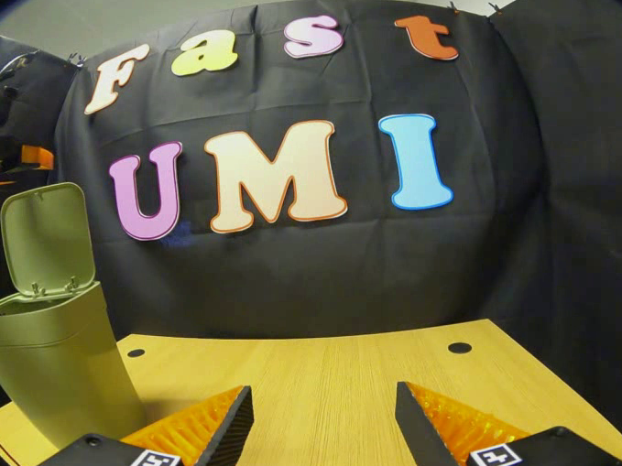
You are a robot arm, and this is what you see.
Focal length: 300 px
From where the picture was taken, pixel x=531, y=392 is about 30 centimeters away.
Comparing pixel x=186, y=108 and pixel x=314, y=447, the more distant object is pixel x=186, y=108.
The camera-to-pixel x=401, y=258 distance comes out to 67 centimeters.
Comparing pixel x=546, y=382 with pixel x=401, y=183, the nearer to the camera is pixel x=546, y=382.
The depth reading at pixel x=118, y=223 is 78 centimeters.
